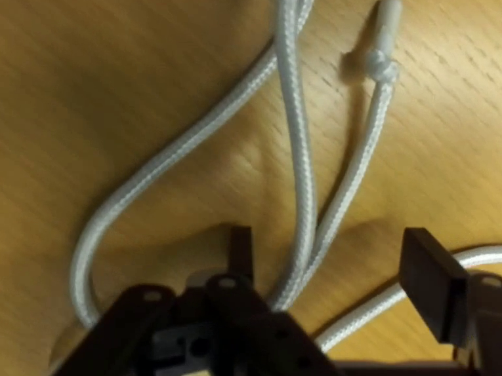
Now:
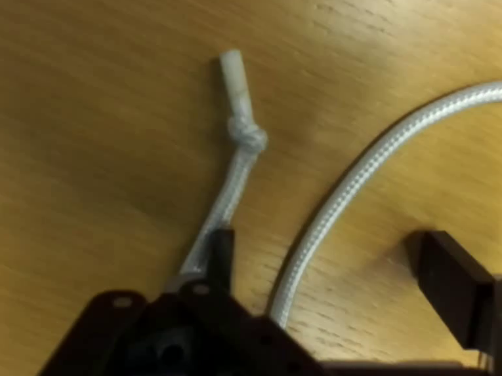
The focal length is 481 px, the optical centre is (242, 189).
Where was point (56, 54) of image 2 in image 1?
out of view
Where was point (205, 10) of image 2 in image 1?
out of view
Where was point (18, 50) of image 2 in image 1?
out of view
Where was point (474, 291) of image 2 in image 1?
on the gripper
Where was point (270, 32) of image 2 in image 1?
out of view
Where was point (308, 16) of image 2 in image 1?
out of view
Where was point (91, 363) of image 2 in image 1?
on the gripper
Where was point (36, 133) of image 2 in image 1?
out of view
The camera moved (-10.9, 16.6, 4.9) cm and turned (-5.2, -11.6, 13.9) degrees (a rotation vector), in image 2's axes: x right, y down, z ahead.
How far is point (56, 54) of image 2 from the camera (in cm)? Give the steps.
In image 1: out of view, so can't triangulate
Estimated depth: about 14.9 cm
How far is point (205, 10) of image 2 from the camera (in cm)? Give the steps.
In image 1: out of view, so can't triangulate
Estimated depth: about 14.7 cm
